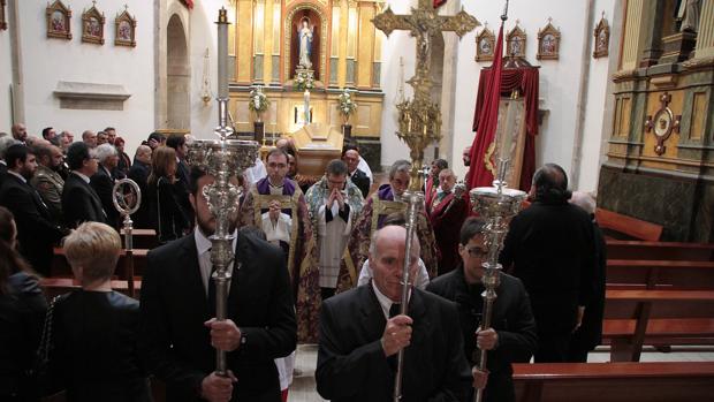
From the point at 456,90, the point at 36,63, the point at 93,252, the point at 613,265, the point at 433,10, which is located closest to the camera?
the point at 93,252

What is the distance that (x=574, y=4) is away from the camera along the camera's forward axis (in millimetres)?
10219

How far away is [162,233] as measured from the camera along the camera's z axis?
5.06 meters

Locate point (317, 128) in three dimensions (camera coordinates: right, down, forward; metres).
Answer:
(-0.66, -1.21, 9.18)

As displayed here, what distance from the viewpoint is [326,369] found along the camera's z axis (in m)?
1.92

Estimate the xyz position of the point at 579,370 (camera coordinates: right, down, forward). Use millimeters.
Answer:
(1145, 870, 2836)

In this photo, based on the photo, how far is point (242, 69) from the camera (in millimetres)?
19188

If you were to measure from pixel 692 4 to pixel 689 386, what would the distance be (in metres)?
5.67

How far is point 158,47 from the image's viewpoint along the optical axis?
12258 mm

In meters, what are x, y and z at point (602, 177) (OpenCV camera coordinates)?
(3.62, -0.34, 8.12)

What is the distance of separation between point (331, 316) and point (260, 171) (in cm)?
495

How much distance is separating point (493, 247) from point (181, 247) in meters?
1.12

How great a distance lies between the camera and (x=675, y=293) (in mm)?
4227

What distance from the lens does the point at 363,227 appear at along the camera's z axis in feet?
14.8

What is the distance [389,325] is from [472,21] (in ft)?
6.12

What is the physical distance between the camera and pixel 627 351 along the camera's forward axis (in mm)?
4488

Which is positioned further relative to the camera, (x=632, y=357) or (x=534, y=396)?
(x=632, y=357)

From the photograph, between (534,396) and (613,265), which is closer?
(534,396)

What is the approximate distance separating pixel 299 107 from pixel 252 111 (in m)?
1.69

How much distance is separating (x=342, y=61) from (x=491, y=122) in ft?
49.1

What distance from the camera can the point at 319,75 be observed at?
65.3 ft

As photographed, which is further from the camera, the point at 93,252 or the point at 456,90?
the point at 456,90

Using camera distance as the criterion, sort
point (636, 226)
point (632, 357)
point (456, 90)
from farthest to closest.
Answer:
point (456, 90) > point (636, 226) > point (632, 357)
